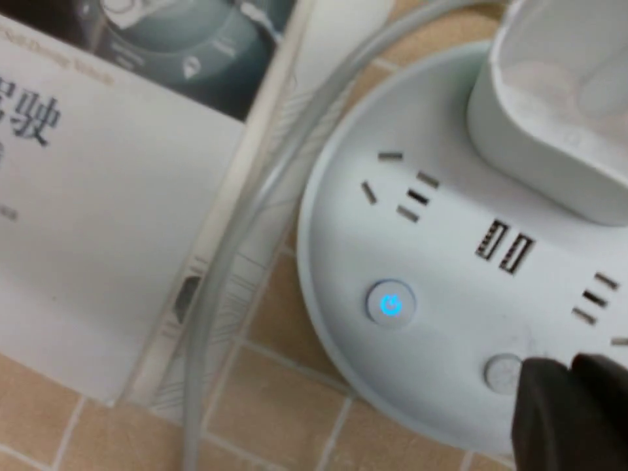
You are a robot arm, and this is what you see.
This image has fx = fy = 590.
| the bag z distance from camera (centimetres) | no bag in this image |
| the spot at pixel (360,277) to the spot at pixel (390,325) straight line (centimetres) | 2.0 |
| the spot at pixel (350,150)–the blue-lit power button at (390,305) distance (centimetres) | 5.8 |
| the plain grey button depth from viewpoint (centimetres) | 20.7 |
